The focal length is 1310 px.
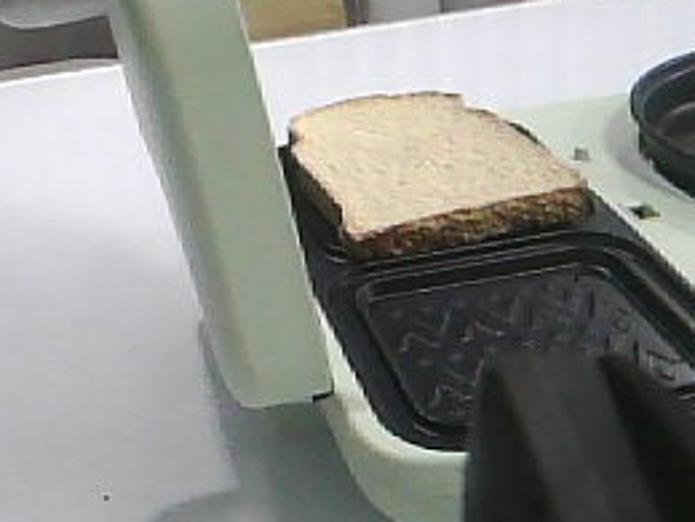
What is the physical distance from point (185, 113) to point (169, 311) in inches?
12.11

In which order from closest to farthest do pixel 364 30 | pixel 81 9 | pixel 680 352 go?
1. pixel 81 9
2. pixel 680 352
3. pixel 364 30

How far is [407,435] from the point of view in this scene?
0.450 meters

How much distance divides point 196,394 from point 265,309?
7.69 inches

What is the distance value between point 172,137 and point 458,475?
0.530ft

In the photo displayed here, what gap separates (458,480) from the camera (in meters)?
0.440

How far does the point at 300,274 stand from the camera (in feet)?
1.249

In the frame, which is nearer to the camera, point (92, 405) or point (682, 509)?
point (682, 509)

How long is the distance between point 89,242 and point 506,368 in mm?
600

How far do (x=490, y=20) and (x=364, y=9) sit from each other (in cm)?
41.0

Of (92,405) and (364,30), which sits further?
(364,30)

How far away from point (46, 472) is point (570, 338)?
0.695 ft

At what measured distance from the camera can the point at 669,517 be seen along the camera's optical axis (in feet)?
0.321

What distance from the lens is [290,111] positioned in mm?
831

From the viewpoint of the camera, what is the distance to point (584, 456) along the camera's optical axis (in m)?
0.104

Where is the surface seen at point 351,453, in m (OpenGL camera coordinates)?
(0.001, -0.065, -0.457)

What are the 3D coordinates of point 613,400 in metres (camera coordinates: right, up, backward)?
(0.021, -0.011, -0.110)

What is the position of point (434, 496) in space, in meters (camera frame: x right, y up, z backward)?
(0.027, -0.075, -0.443)

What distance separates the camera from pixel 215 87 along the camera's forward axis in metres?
0.328

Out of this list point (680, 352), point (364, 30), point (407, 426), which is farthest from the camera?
point (364, 30)

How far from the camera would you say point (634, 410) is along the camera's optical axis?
107mm

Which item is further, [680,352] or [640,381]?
[680,352]

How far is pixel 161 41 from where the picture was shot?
0.319m
